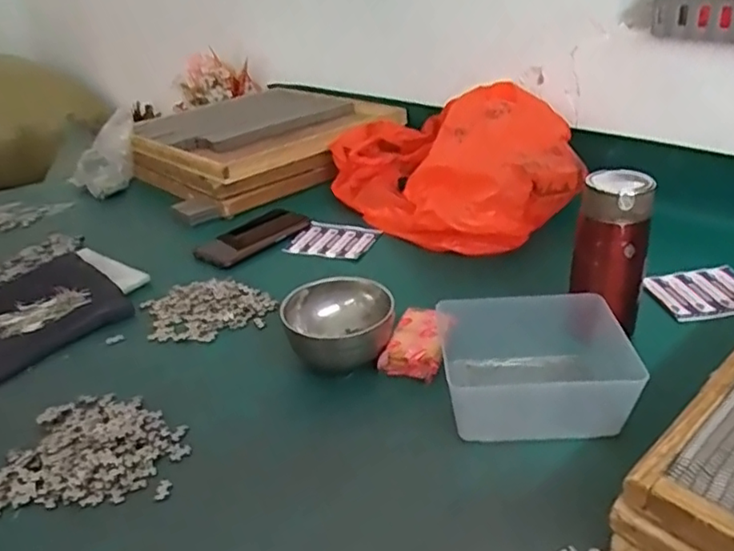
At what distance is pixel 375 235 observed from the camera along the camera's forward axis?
0.842 m

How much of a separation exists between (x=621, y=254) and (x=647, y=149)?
379 millimetres

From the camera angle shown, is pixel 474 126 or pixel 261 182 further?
pixel 261 182

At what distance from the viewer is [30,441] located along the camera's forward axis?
54.1 centimetres

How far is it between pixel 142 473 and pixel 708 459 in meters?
0.411

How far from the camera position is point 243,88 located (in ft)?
4.480

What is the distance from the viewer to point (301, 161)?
997 mm

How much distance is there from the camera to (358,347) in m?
0.567

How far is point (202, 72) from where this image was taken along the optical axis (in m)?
1.400

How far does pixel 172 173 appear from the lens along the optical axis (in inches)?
42.82

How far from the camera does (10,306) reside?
0.723 m

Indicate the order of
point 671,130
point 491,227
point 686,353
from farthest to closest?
point 671,130 → point 491,227 → point 686,353

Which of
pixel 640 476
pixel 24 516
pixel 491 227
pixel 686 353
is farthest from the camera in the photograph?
pixel 491 227

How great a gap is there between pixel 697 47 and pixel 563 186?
236 millimetres

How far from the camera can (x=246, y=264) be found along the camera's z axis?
0.828 meters

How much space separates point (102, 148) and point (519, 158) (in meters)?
0.739

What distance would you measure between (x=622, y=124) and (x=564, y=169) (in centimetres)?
15.8

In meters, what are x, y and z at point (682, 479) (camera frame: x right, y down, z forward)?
(0.184, 0.119, 0.356)

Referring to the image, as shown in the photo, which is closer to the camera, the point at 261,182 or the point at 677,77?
the point at 677,77

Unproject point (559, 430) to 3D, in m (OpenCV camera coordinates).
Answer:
(0.156, 0.125, 0.493)

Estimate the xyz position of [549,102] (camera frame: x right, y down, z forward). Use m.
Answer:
(0.274, -0.260, 0.918)

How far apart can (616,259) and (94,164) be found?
2.991 ft
